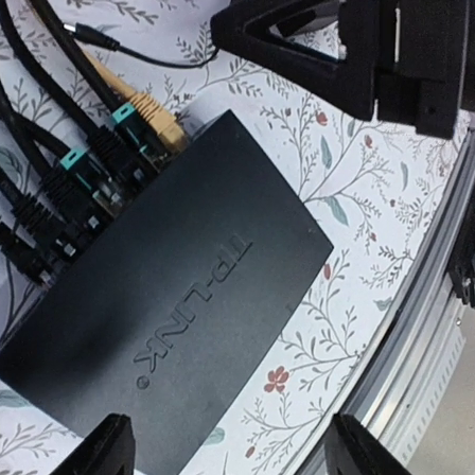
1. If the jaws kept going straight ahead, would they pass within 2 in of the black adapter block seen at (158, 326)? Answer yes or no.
Yes
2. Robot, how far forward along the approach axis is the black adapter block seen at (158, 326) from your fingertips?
Approx. 2.2 in.
